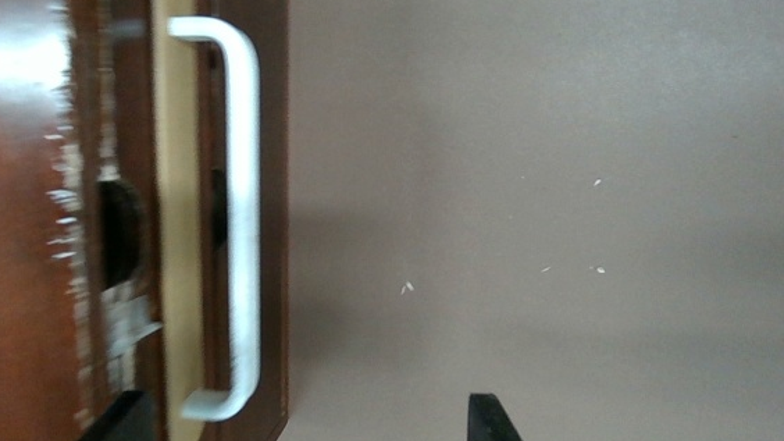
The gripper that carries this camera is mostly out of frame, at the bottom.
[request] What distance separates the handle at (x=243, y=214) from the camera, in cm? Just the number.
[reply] 21.3
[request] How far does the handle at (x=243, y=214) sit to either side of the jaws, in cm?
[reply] 2.9 to the left
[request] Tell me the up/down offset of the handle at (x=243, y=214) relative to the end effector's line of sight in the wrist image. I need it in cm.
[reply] 5.9 up
